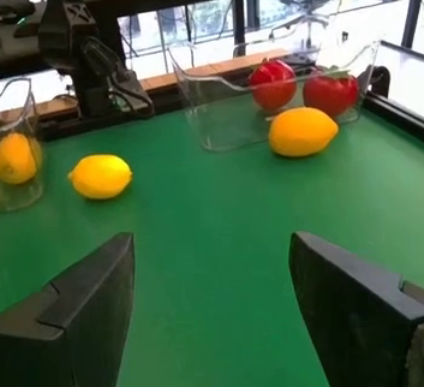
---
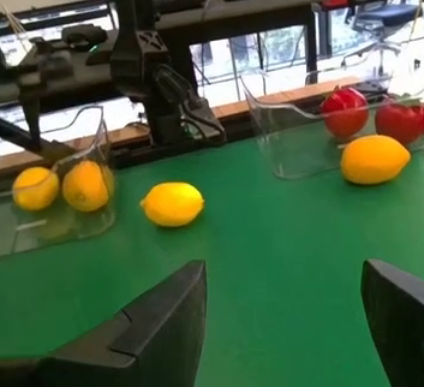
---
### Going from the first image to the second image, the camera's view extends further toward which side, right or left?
Left

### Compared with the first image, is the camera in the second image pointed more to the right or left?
Left

